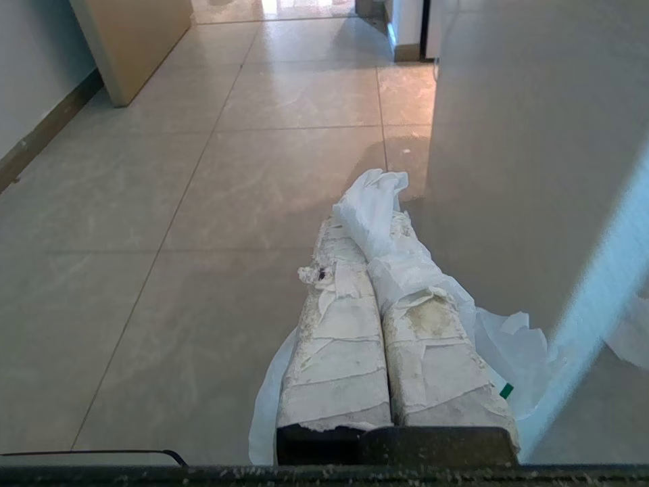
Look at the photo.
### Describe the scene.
A gripper wrapped in worn white tape is above a floor of large beige tiles, with crumpled whitish plastic around it. A smooth grey surface fills the right side. Farther back, a door is on the left and brighter light falls on the floor.

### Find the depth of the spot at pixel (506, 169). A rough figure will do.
About 44 cm

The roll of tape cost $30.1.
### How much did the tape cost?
The roll of tape cost $30.1.

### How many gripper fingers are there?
Two fingers.

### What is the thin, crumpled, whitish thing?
It looks like a piece of thin plastic, possibly a bag.

